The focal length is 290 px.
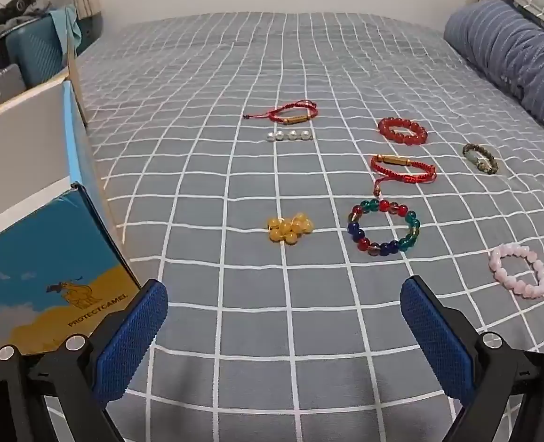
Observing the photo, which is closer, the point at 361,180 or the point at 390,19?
the point at 361,180

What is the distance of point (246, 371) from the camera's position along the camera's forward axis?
0.544 ft

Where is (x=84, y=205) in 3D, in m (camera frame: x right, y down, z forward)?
(-0.095, -0.006, 0.124)

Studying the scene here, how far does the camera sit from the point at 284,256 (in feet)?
0.752

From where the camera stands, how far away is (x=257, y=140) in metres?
0.350

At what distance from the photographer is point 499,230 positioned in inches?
9.24

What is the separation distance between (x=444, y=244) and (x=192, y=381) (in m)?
0.232

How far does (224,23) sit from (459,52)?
2.883 feet

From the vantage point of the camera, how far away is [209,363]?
169mm

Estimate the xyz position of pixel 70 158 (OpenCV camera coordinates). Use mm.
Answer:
(-113, -33, 131)

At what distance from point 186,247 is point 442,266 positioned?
0.709 feet

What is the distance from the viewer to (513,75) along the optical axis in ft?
1.708

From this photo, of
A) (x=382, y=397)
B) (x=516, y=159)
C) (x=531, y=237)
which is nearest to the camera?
(x=382, y=397)

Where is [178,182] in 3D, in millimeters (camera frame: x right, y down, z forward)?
(-97, -39, 288)

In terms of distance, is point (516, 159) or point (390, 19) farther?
point (390, 19)

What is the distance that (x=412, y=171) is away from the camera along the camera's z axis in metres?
0.299

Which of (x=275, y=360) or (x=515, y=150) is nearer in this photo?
(x=275, y=360)

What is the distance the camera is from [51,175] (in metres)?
0.285

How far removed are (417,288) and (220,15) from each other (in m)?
1.191

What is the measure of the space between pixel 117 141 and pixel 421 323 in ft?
1.339

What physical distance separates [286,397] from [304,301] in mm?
72

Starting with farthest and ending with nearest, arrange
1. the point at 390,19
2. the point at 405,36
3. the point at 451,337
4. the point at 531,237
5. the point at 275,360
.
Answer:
the point at 390,19
the point at 405,36
the point at 531,237
the point at 275,360
the point at 451,337

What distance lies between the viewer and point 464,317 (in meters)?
0.076
